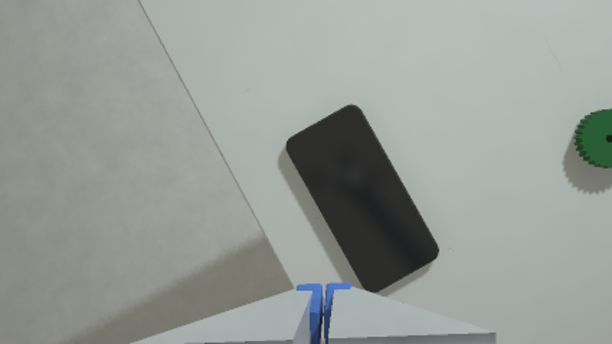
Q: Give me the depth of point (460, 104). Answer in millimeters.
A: About 414 mm
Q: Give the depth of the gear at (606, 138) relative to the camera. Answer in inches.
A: About 15.8 in
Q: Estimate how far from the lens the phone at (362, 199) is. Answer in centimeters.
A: About 41.8 cm
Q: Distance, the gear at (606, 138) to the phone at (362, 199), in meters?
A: About 0.231 m
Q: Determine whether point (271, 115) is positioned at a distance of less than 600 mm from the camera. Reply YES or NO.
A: YES
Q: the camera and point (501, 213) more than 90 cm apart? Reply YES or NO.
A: NO
